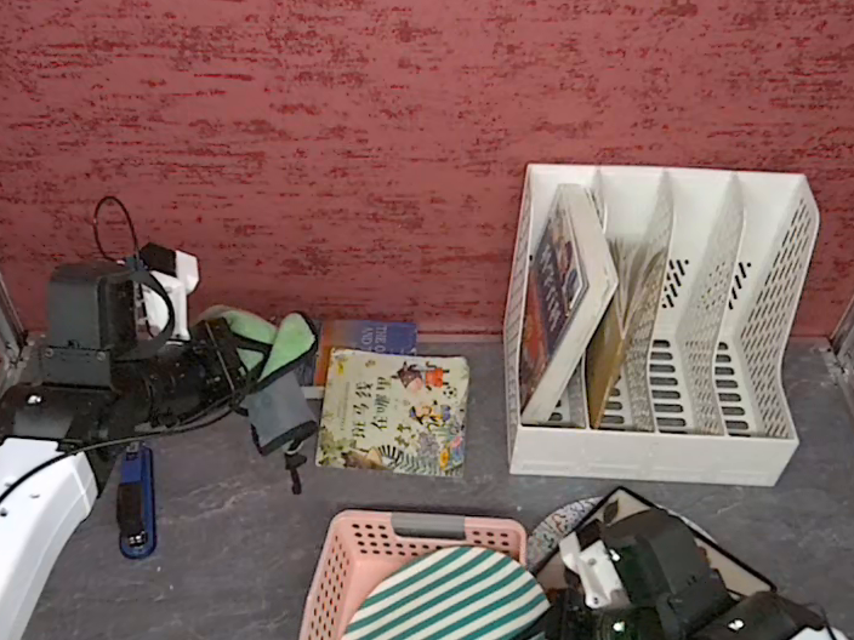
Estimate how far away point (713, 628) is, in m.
0.620
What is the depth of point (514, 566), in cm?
87.3
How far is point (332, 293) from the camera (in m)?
1.207
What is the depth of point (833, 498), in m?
1.078
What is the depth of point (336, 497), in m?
1.062
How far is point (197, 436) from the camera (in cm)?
112.1
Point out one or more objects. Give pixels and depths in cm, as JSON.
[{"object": "white file organiser", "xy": [656, 324], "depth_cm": 104.7}, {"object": "yellow cover comic book", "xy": [625, 330], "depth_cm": 92.1}, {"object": "white spined book", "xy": [575, 284], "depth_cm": 95.1}, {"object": "floral cover book", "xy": [382, 411], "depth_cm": 113.0}]
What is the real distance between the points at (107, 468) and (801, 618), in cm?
48.9
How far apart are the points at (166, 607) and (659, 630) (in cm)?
55.4
